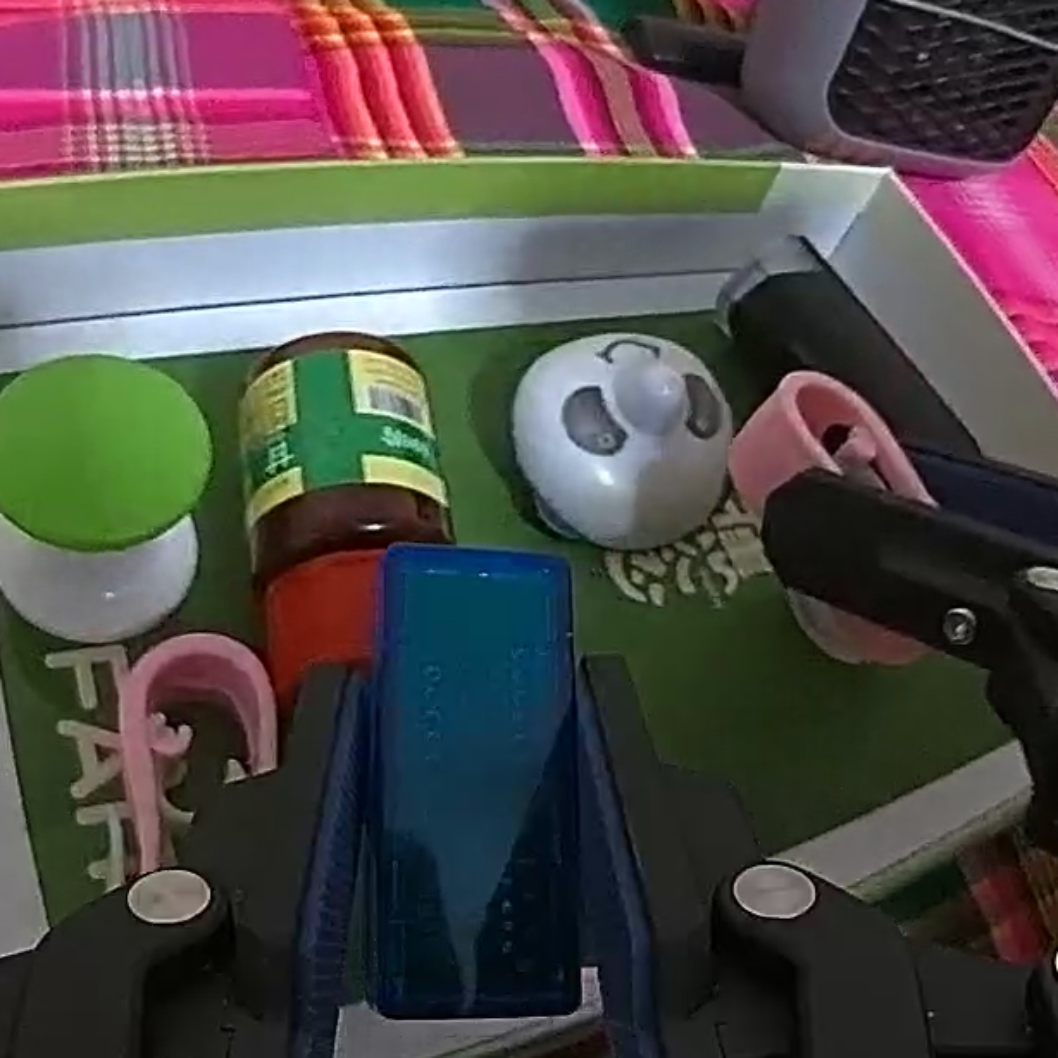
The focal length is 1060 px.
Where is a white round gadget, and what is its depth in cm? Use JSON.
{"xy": [624, 423], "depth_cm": 18.6}
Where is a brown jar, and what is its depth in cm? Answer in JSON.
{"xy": [336, 431], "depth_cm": 15.3}
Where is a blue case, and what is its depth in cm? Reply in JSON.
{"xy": [471, 679], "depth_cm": 10.9}
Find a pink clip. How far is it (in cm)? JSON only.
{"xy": [202, 664], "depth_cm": 14.1}
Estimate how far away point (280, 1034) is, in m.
0.066
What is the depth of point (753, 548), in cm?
20.1
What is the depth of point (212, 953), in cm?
7.2
